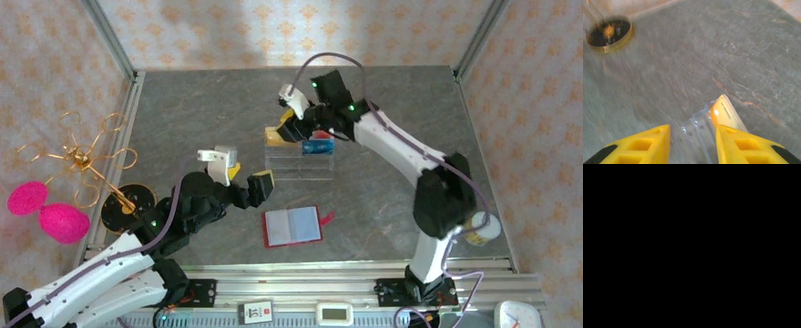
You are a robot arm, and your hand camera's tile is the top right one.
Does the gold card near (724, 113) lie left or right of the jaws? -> Right.
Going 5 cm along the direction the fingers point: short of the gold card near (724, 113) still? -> Yes.
